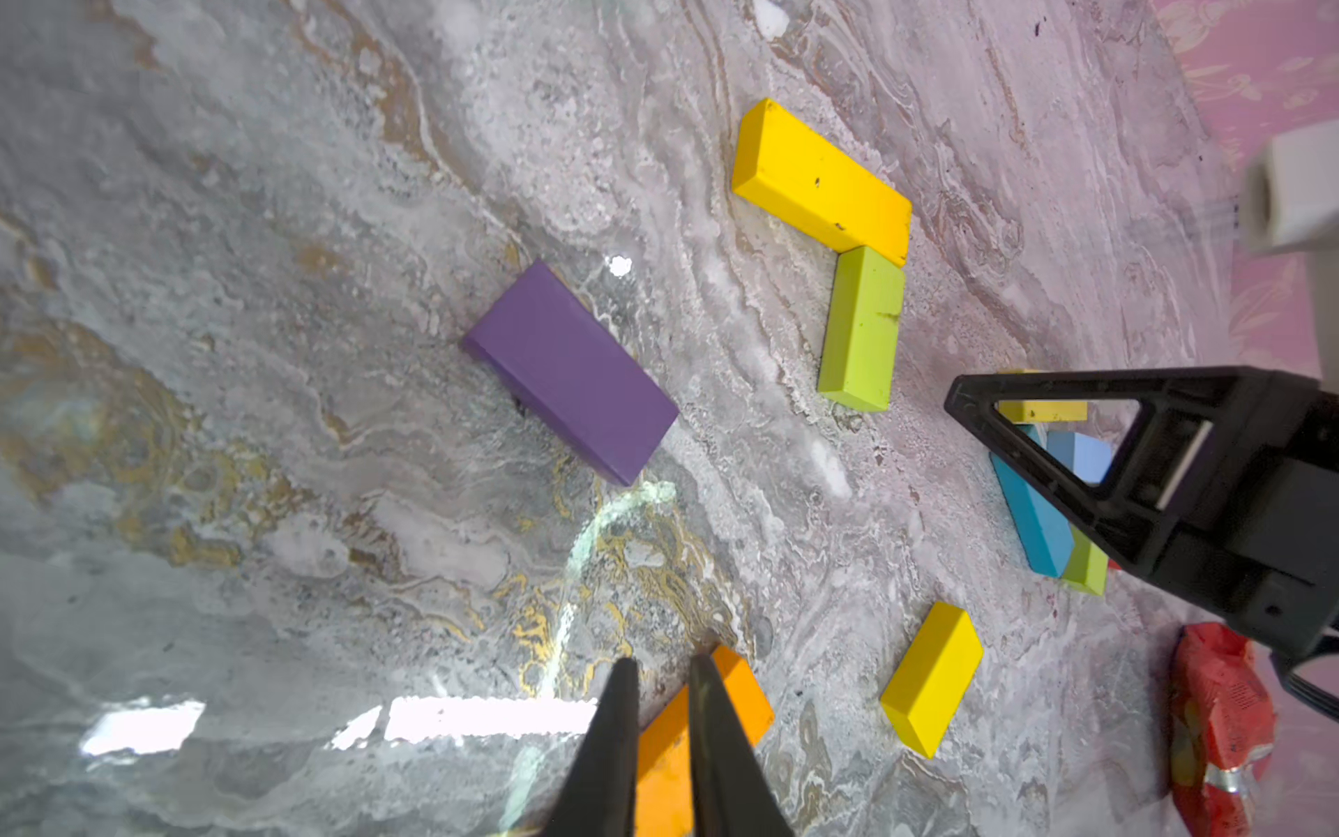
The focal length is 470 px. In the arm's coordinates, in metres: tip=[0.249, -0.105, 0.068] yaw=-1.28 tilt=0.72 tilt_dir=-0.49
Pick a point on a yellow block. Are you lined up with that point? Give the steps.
Yellow block: at (797, 176)
Going straight down, the gripper lands at: (565, 590)
Offset right in the image ≈ 0.085 m
Offset up in the image ≈ 0.134 m
Image right, in the arm's axes = (cos(yaw), sin(yaw)) = (cos(-1.28), sin(-1.28)) = (0.287, -0.958)
Image up, in the arm's axes = (-sin(yaw), cos(yaw)) = (0.958, 0.287)
Move = offset right × image right + offset up × image up = 0.085 × (0.287, -0.958) + 0.134 × (0.958, 0.287) = (0.153, -0.043) m
Goal = tip + move = (0.249, -0.105) + (0.153, -0.043) = (0.402, -0.148) m
Distance to move = √(0.153² + (-0.043)²) = 0.159 m
Lined up (within 0.02 m)? 0.159 ≥ 0.02, so no
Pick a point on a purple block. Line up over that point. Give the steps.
Purple block: at (560, 361)
Going straight down, the gripper lands at: (565, 590)
Offset right in the image ≈ -0.007 m
Offset up in the image ≈ 0.064 m
Image right, in the arm's axes = (cos(yaw), sin(yaw)) = (cos(-1.28), sin(-1.28)) = (0.287, -0.958)
Image up, in the arm's axes = (-sin(yaw), cos(yaw)) = (0.958, 0.287)
Move = offset right × image right + offset up × image up = -0.007 × (0.287, -0.958) + 0.064 × (0.958, 0.287) = (0.059, 0.025) m
Goal = tip + move = (0.249, -0.105) + (0.059, 0.025) = (0.308, -0.080) m
Distance to move = √(0.059² + 0.025²) = 0.064 m
Lined up before moving (within 0.02 m)? 0.064 ≥ 0.02, so no
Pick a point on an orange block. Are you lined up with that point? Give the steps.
Orange block: at (662, 748)
Going straight down, the gripper lands at: (565, 590)
Offset right in the image ≈ 0.027 m
Offset up in the image ≈ -0.048 m
Image right, in the arm's axes = (cos(yaw), sin(yaw)) = (cos(-1.28), sin(-1.28)) = (0.287, -0.958)
Image up, in the arm's axes = (-sin(yaw), cos(yaw)) = (0.958, 0.287)
Move = offset right × image right + offset up × image up = 0.027 × (0.287, -0.958) + (-0.048) × (0.958, 0.287) = (-0.038, -0.040) m
Goal = tip + move = (0.249, -0.105) + (-0.038, -0.040) = (0.211, -0.145) m
Distance to move = √((-0.038)² + (-0.040)²) = 0.055 m
Lined up (within 0.02 m)? 0.055 ≥ 0.02, so no
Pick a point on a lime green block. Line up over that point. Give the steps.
Lime green block: at (862, 312)
Going straight down, the gripper lands at: (565, 590)
Offset right in the image ≈ 0.122 m
Offset up in the image ≈ 0.090 m
Image right, in the arm's axes = (cos(yaw), sin(yaw)) = (cos(-1.28), sin(-1.28)) = (0.287, -0.958)
Image up, in the arm's axes = (-sin(yaw), cos(yaw)) = (0.958, 0.287)
Move = offset right × image right + offset up × image up = 0.122 × (0.287, -0.958) + 0.090 × (0.958, 0.287) = (0.121, -0.091) m
Goal = tip + move = (0.249, -0.105) + (0.121, -0.091) = (0.370, -0.196) m
Distance to move = √(0.121² + (-0.091)²) = 0.151 m
Lined up before moving (within 0.02 m)? 0.151 ≥ 0.02, so no
